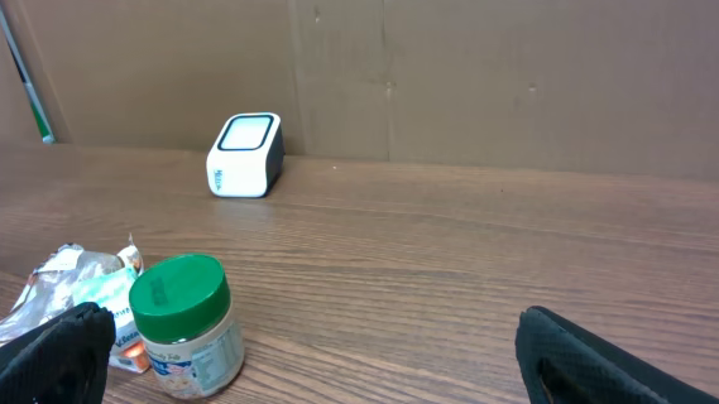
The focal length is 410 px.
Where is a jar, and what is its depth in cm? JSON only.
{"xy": [181, 303], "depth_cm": 26.4}
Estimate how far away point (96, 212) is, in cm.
58.9
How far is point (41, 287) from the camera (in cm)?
39.6
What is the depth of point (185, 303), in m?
0.263
